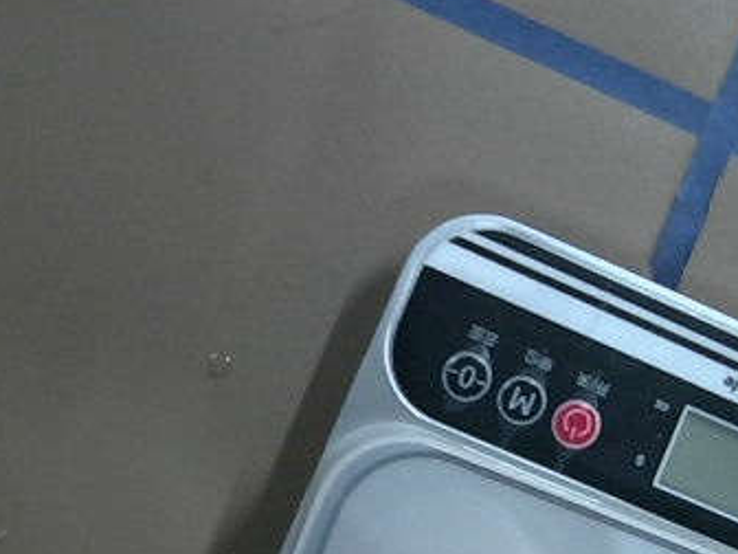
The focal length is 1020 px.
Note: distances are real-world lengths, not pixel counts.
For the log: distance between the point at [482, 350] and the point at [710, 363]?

5.7 centimetres.

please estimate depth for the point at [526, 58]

26.8 centimetres.

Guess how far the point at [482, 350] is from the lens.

24.2 centimetres.

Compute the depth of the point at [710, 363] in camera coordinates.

24.8 centimetres.

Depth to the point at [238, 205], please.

25.7 centimetres.

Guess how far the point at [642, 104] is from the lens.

27.0 centimetres.

